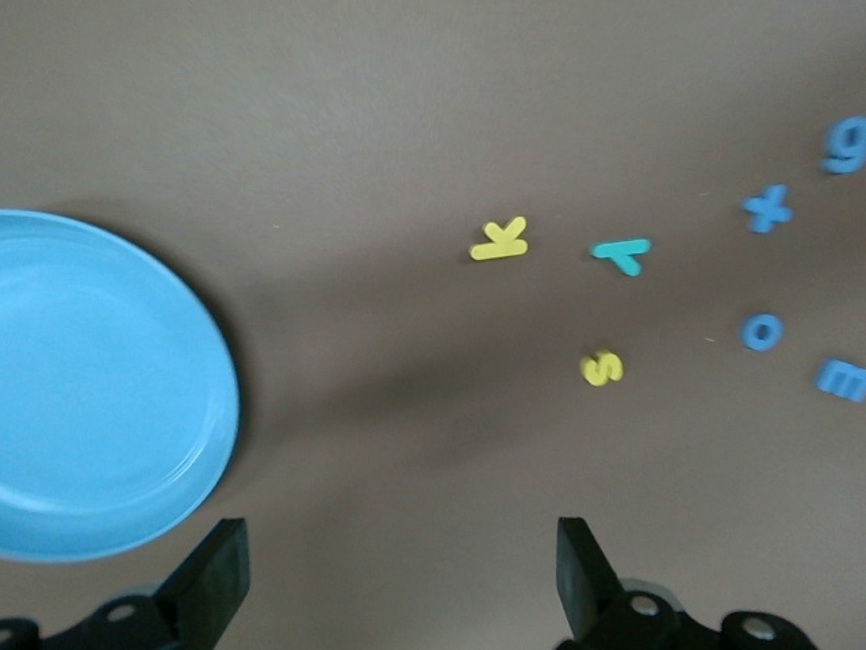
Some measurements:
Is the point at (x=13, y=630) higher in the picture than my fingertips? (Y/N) N.
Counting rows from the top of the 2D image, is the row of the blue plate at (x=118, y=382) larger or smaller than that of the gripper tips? Smaller.
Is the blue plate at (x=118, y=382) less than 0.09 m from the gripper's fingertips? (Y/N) N.
